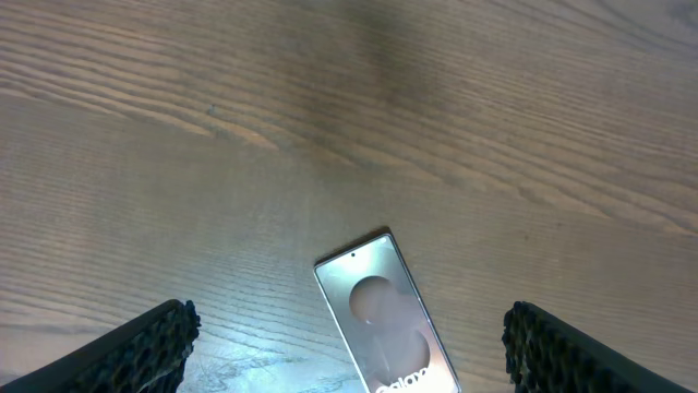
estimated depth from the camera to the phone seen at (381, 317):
0.33 m
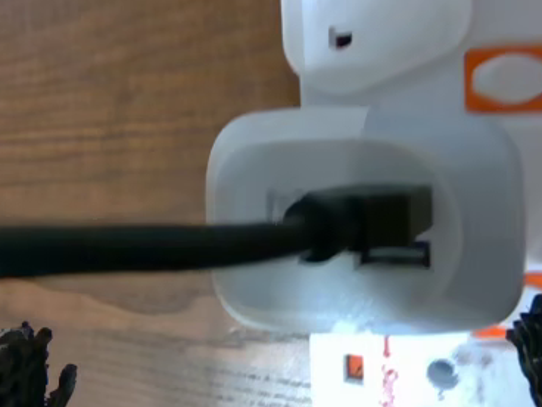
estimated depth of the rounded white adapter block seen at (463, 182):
0.09 m
